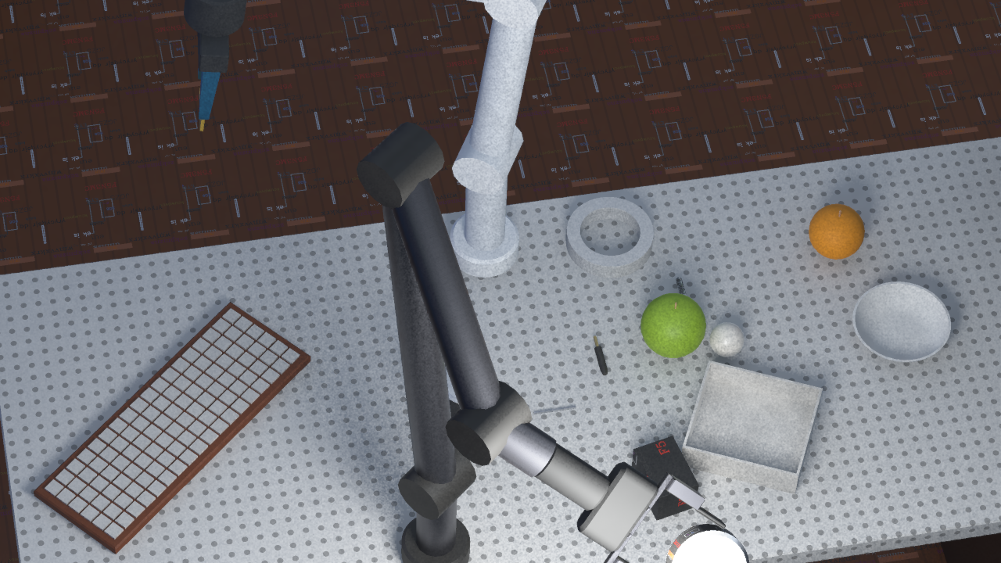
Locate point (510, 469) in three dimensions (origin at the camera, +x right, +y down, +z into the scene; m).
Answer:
(0.012, 0.226, 4.163)

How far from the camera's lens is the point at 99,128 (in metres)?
5.651

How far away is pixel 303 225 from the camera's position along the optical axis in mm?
5546

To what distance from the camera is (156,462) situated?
4.139m

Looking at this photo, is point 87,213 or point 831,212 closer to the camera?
point 831,212

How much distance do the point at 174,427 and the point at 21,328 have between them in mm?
251

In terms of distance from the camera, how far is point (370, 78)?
225.55 inches

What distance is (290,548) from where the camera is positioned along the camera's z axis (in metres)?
4.090

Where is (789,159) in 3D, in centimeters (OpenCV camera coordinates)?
(47.2, -20.0, 565.3)

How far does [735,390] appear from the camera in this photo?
4236 mm

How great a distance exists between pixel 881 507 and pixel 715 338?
29.6cm

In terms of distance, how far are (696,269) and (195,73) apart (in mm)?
1605

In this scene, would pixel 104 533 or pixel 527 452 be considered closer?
pixel 527 452

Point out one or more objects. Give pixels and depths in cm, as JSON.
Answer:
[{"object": "box", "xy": [655, 468], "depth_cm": 410.9}]

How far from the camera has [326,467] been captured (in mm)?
4158

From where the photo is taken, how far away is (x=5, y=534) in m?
5.191

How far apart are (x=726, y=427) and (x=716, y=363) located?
7.8cm
